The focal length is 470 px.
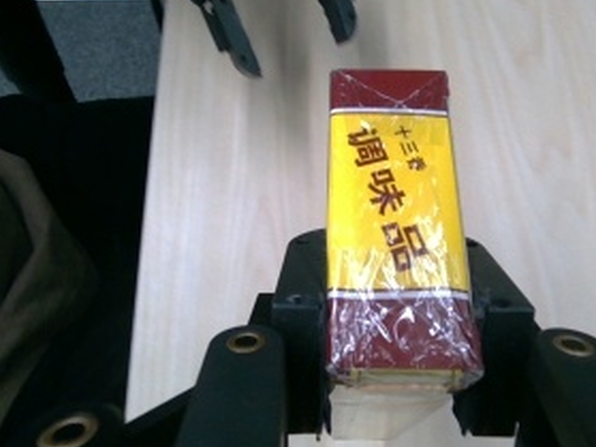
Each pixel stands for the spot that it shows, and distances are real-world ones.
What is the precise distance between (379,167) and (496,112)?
0.242m

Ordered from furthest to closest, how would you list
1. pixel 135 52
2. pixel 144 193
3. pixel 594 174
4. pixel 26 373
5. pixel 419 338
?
pixel 135 52 > pixel 144 193 > pixel 26 373 > pixel 594 174 > pixel 419 338

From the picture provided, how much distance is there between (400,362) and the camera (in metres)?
0.068

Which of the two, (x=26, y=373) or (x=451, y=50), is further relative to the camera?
(x=26, y=373)

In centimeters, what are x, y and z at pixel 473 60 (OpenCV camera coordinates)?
(11.7, -10.8, 30.3)

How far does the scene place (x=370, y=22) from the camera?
0.321 meters

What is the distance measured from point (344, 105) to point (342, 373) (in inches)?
1.93

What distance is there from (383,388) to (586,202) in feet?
0.811

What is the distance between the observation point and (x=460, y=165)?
27.7 cm

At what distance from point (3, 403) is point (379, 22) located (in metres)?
0.368

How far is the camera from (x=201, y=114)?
12.01 inches

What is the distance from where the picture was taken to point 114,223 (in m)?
0.396

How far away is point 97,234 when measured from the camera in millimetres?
392

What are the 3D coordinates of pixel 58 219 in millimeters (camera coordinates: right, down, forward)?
(-176, -3, 357)

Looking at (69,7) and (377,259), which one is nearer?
(377,259)

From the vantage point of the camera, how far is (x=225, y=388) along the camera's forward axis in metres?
0.062

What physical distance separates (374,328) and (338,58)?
273 millimetres

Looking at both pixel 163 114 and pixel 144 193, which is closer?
pixel 163 114

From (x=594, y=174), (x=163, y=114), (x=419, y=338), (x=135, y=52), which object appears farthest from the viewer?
(x=135, y=52)

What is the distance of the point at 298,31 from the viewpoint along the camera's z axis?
323mm

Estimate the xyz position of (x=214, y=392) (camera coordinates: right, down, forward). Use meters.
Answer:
(-0.011, 0.022, 0.061)

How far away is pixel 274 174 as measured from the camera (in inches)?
11.25

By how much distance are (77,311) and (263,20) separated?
0.847 feet
